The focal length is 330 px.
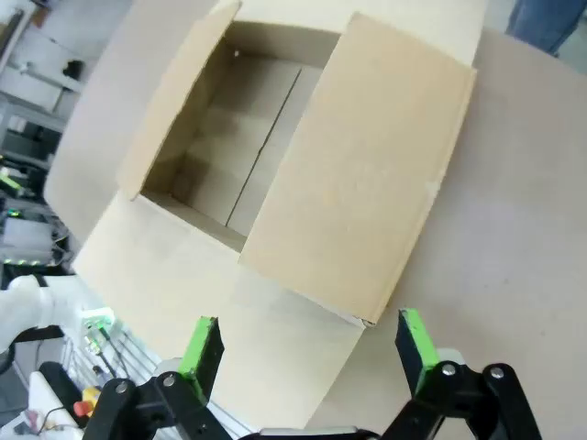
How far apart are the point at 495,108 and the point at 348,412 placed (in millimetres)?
403

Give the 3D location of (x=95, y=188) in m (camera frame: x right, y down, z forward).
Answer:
(-0.383, -0.074, 0.562)

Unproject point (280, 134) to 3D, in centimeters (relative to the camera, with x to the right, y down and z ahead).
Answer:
(-1.9, -12.1, 42.3)

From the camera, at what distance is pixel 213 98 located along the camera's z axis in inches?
18.55

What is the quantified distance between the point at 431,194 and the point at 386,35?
14.3 cm

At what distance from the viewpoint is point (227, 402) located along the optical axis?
0.870 feet

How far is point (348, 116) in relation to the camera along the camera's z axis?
25.1cm

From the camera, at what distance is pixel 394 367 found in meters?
0.343

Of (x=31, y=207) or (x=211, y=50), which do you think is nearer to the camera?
(x=211, y=50)

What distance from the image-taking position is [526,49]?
1.030 ft

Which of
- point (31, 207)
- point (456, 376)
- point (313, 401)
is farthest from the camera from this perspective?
point (31, 207)

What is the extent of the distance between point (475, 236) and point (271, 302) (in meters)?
0.227

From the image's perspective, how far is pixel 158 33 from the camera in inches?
21.80

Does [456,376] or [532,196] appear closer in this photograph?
[456,376]

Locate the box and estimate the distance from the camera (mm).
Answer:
[367,183], 252 mm

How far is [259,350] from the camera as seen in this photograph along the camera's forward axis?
0.912ft

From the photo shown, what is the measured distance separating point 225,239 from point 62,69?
3.005 metres

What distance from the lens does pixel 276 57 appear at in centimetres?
42.8
